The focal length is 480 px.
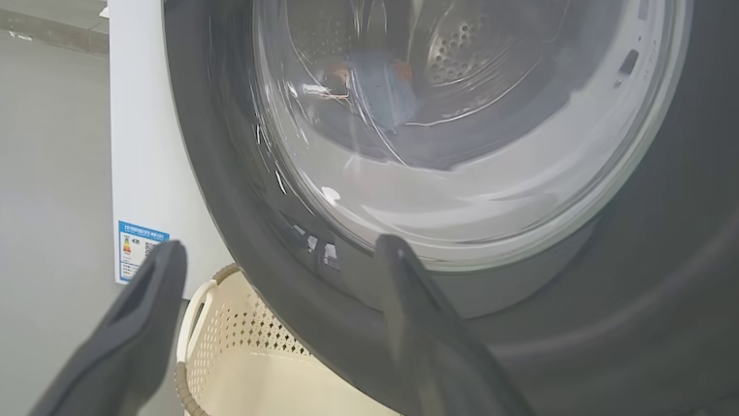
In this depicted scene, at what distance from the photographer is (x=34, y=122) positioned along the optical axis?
810mm

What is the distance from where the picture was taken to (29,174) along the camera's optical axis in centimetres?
72.1

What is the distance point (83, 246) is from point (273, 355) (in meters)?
0.324

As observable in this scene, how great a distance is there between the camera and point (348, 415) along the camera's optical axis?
23.26 inches

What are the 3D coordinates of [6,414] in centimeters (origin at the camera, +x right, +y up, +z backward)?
(-37.4, -21.8, -44.8)

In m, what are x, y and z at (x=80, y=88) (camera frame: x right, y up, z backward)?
(-0.638, 0.261, -0.940)

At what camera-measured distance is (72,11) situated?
99.8cm

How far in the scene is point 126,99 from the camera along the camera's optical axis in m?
0.446

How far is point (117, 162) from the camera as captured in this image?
1.604 feet

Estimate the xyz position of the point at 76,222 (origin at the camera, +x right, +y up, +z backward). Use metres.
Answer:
(-0.453, -0.027, -0.674)

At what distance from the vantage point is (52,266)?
60.5 centimetres

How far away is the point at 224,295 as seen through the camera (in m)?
0.534

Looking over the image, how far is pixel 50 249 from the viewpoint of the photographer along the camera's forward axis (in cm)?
62.4
